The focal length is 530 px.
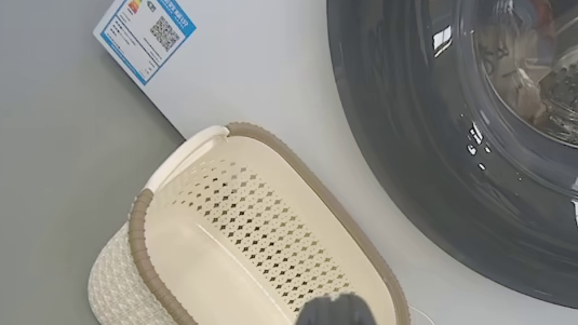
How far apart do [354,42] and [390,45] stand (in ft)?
0.091

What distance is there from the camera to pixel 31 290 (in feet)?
1.416

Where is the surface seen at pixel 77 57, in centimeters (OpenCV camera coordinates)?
(-21.1, -10.4, 57.2)

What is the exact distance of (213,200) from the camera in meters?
0.562

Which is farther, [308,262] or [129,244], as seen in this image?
[308,262]

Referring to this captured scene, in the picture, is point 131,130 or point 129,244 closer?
point 129,244

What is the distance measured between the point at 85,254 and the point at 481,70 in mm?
375

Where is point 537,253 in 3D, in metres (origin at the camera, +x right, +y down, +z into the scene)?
(0.210, 0.076, 0.425)

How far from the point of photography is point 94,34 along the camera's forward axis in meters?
0.571

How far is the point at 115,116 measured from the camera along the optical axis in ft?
1.863

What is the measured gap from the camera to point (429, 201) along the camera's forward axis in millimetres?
448

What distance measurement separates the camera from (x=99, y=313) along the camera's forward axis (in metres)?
0.431

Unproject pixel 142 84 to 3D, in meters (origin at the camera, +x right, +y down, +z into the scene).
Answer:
(-0.149, -0.078, 0.576)

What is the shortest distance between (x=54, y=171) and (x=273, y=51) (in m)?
0.222

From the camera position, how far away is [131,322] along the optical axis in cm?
40.5

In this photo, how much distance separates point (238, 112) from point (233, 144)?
5.2cm

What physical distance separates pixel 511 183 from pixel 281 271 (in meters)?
0.269

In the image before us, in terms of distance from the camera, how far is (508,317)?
0.527 meters

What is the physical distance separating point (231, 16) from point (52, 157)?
0.203 m

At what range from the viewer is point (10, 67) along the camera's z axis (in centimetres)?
51.5
